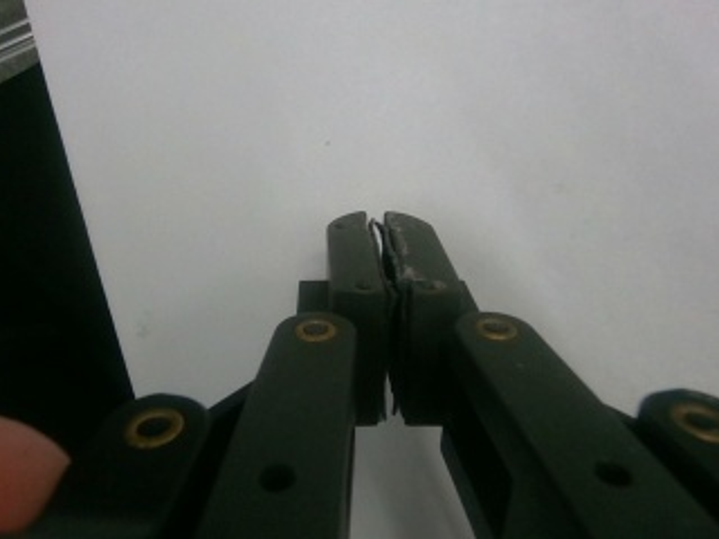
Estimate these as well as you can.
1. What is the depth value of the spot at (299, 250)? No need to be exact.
5 inches
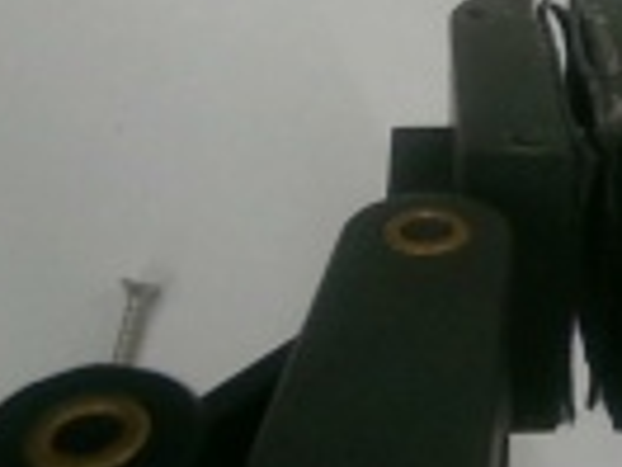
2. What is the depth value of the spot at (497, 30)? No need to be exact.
4 inches
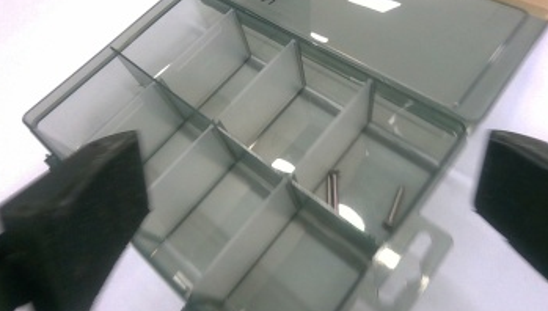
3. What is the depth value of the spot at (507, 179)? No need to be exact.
3 inches
